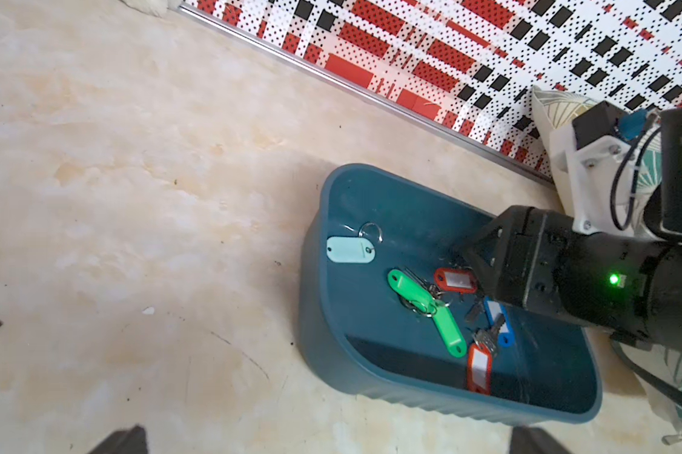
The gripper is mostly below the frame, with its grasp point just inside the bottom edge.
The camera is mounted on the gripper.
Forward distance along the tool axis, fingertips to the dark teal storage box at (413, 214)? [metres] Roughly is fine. 0.27 m forward.
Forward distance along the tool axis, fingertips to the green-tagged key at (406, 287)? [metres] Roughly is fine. 0.23 m forward.
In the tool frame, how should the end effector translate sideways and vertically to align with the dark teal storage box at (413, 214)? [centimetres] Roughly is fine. The alignment correction needed for the dark teal storage box at (413, 214) in the tool frame is 8 cm to the right and 8 cm down.
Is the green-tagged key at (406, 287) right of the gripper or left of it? Right!
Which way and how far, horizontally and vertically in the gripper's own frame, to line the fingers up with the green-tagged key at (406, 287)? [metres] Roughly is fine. The alignment correction needed for the green-tagged key at (406, 287) in the gripper's own frame is 0.07 m to the right and 0.12 m down.
